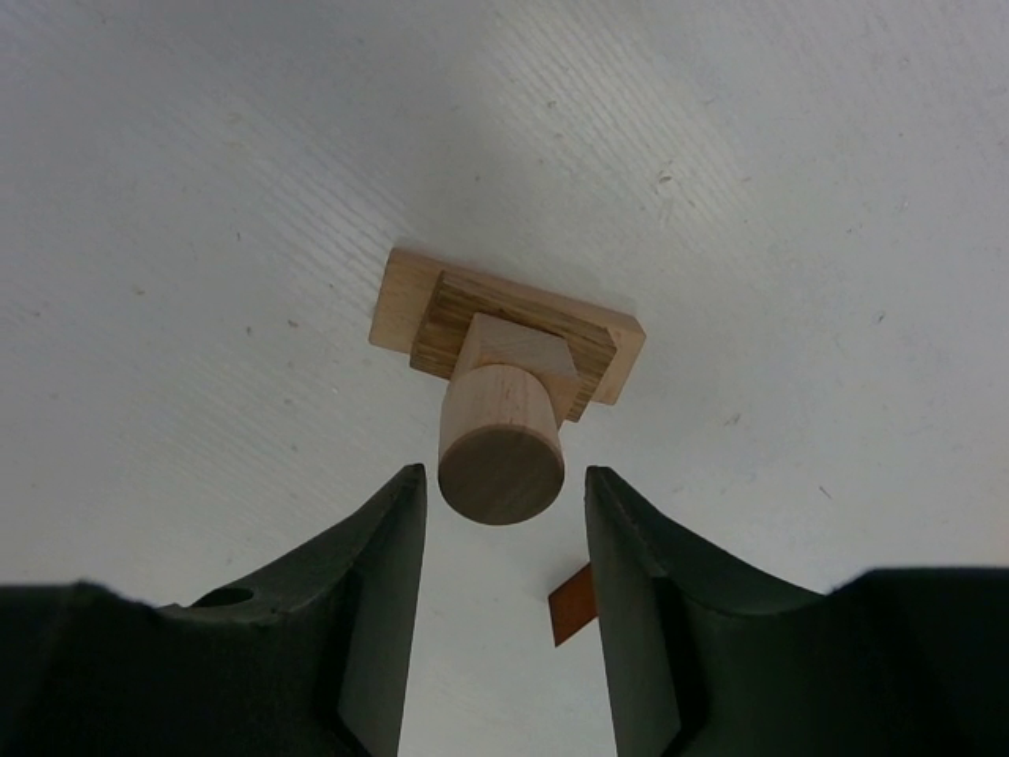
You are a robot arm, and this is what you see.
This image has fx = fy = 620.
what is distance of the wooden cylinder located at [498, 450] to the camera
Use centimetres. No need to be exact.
It's 14cm away.
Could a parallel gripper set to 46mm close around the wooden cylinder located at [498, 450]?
yes
